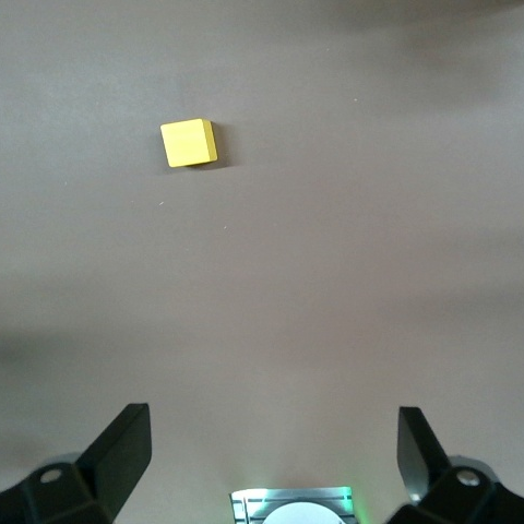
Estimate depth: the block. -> Approx. 49.7 cm.
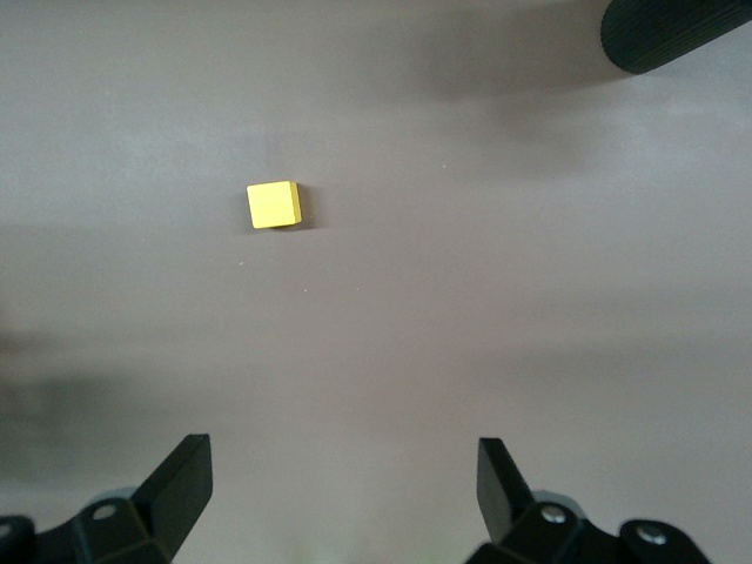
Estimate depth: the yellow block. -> Approx. 52.7 cm.
